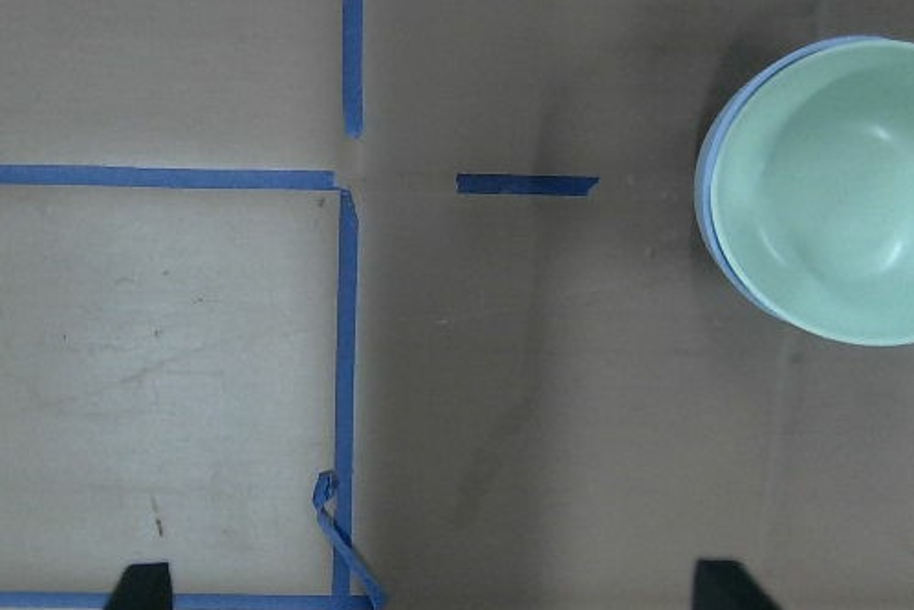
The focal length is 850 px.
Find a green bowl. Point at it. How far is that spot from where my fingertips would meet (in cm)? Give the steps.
Where the fingertips would meet: pixel (436, 569), depth ≈ 16.0 cm
Green bowl: pixel (852, 207), depth ≈ 43.9 cm
Forward = object depth - fingertip depth = 43.9 - 16.0 = 27.9 cm
Right of the fingertips ≈ 23.6 cm
Down from the fingertips ≈ -8.6 cm
Distance = √(forward² + right² + down²) = √(27.9² + 23.6² + (-8.6)²) = 37.5 cm
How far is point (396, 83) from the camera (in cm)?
43.5
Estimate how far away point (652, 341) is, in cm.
45.9
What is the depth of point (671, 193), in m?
0.447
